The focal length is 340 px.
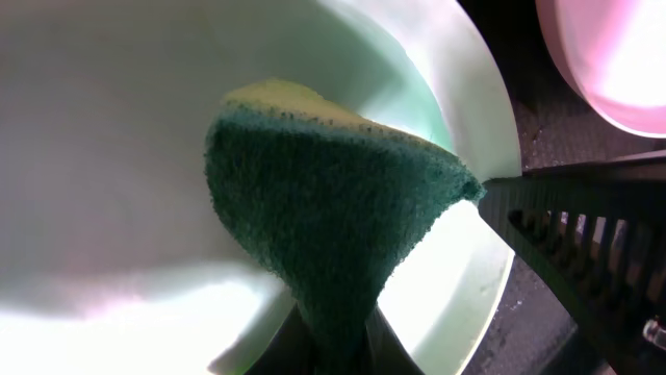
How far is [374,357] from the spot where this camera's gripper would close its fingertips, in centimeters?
3.7

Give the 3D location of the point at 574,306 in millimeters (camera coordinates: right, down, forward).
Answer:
(66, 33, 92)

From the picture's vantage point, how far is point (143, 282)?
0.098 m

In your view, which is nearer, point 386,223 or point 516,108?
point 386,223

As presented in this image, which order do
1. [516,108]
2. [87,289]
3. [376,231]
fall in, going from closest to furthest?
[376,231]
[87,289]
[516,108]

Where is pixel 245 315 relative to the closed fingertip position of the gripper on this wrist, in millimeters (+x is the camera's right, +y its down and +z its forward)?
(-30, 9, 19)

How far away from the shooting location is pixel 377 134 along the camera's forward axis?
0.069m

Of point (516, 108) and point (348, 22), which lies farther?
point (516, 108)

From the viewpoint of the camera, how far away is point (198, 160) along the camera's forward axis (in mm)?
95

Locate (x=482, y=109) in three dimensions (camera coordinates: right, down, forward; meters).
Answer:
(0.048, -0.025, 0.110)

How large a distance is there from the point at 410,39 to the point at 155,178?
85 mm

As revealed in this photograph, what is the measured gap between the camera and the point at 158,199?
0.308 ft

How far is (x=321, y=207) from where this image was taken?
0.069 m

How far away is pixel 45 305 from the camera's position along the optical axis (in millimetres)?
89

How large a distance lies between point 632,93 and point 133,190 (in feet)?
0.723

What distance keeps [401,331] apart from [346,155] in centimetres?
10.3

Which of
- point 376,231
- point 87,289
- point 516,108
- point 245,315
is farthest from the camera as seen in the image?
point 516,108

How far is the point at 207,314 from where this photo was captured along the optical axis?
109 millimetres

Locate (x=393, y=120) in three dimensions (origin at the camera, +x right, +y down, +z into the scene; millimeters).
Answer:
(20, -23, 115)

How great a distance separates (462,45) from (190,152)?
0.084 metres

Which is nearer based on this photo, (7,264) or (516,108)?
(7,264)

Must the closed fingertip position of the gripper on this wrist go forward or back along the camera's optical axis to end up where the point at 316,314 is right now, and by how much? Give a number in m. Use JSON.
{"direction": "back", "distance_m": 0.022}

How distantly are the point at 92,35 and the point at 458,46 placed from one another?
0.095 m

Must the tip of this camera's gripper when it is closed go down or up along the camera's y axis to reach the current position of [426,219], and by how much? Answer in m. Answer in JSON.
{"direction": "up", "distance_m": 0.027}

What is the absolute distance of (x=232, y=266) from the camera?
0.108 metres

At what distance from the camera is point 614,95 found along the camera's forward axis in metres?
0.160

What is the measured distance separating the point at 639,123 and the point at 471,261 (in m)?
0.110
